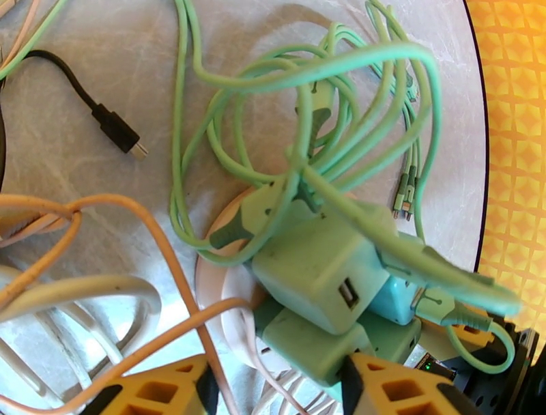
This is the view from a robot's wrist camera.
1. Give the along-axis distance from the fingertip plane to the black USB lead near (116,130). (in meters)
about 0.039 meters
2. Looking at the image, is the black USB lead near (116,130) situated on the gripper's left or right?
left
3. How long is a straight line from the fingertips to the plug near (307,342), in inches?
about 0.4 inches
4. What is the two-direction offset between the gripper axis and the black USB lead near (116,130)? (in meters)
0.062 meters left, 0.072 meters up
